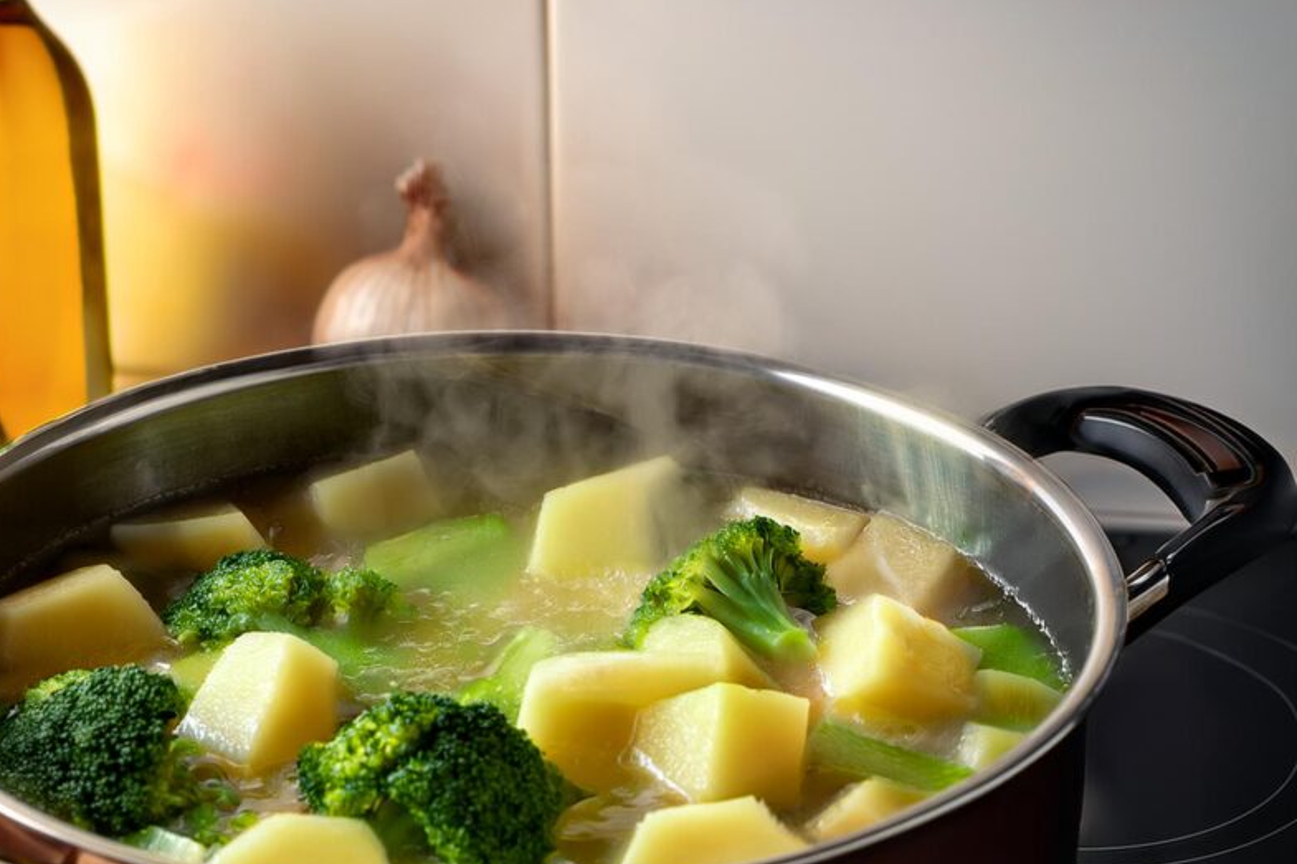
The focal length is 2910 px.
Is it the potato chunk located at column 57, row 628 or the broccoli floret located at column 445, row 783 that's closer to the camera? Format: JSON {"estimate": "broccoli floret"}
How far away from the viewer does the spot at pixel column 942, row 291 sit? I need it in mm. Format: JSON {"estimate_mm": 833}
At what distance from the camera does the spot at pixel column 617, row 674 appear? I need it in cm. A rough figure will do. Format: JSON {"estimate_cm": 63}
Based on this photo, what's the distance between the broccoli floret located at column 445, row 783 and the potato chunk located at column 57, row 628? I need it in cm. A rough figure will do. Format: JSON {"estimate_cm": 14}
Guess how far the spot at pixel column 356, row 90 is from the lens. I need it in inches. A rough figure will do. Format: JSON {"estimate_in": 33}
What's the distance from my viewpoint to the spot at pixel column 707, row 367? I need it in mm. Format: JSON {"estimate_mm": 703}
